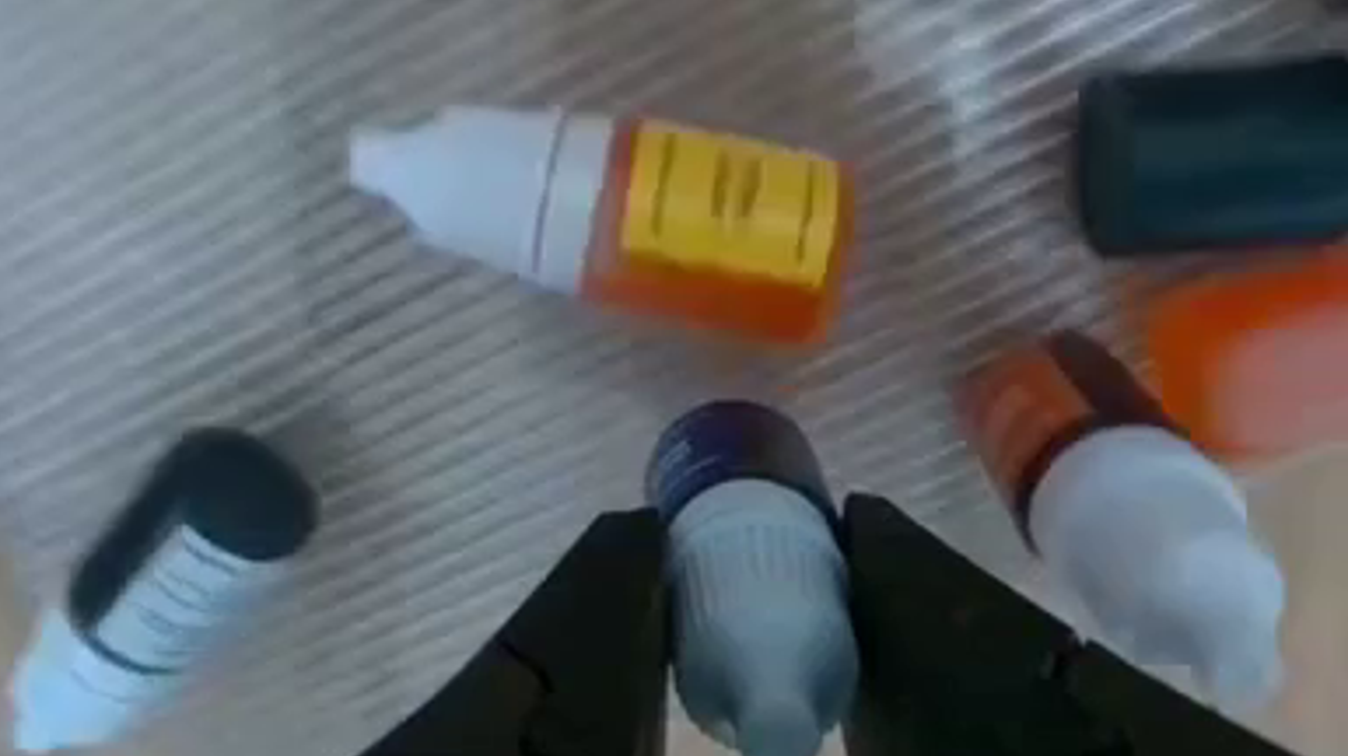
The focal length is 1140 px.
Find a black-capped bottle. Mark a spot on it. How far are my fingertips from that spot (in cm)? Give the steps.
Where the fingertips would meet: pixel (741, 543), depth: about 10.9 cm
Black-capped bottle: pixel (159, 582), depth: about 12.8 cm
Ahead = object depth - fingertip depth = 12.8 - 10.9 = 1.9 cm
Right of the fingertips: about -6.4 cm
Down from the fingertips: about 0.8 cm
Straight-line distance = sqrt(ahead^2 + right^2 + down^2) = sqrt(1.9^2 + (-6.4)^2 + 0.8^2) = 6.7 cm
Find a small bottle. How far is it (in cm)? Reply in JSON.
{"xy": [751, 586], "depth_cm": 8.5}
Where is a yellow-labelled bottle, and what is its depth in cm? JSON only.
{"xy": [621, 204], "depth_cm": 11.1}
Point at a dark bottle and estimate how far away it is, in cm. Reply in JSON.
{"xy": [1332, 141], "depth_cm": 10.4}
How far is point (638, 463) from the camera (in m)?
0.133
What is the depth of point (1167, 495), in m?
0.106
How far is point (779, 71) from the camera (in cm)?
11.8
